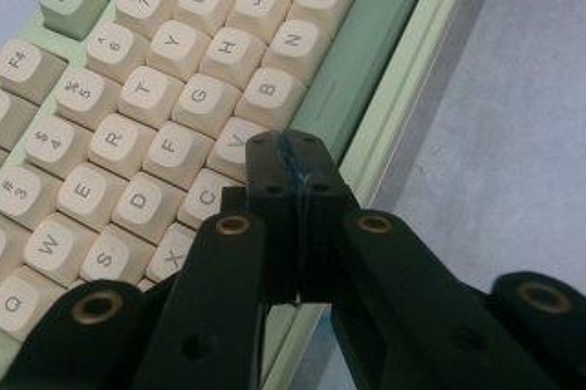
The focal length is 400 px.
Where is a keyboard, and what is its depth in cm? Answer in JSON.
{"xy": [101, 143], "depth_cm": 12.4}
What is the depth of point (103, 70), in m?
0.133
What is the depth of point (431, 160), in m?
0.134
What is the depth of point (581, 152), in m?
0.125
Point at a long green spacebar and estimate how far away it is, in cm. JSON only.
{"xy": [347, 75], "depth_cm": 11.8}
